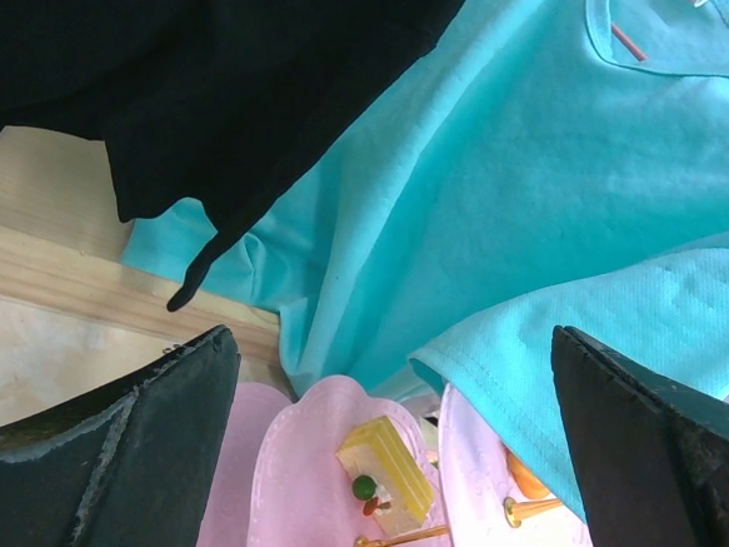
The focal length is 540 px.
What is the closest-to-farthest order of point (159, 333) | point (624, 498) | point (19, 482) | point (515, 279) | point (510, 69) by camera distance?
point (19, 482), point (624, 498), point (515, 279), point (510, 69), point (159, 333)

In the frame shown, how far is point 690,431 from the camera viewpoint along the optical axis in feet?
0.252

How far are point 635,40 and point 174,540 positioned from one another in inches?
13.37

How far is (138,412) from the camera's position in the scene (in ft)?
0.306

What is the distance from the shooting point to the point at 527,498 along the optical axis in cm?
28.2

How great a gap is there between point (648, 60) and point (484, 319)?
17.4cm

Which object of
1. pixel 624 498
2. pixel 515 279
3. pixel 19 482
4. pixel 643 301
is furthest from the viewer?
pixel 515 279

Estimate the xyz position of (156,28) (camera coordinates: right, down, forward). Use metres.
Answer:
(-0.101, -0.120, 0.265)

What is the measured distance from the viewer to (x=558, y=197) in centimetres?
30.7

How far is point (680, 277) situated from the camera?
22.6 centimetres

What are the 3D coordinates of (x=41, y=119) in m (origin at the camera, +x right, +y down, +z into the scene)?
(-0.185, -0.089, 0.317)

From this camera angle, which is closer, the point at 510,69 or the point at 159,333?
the point at 510,69

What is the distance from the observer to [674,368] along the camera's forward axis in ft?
0.726

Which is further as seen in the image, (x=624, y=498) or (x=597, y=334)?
(x=597, y=334)

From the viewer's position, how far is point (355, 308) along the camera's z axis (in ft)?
1.378

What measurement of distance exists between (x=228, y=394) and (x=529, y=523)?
0.204 metres

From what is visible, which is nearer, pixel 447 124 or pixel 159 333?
pixel 447 124

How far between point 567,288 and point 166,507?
0.664 ft

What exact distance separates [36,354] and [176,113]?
177mm

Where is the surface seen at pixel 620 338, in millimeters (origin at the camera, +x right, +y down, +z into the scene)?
(113, 29, 233)

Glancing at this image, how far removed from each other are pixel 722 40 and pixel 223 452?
0.402 meters

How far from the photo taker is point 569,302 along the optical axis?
0.808 feet

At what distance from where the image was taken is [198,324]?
0.402m
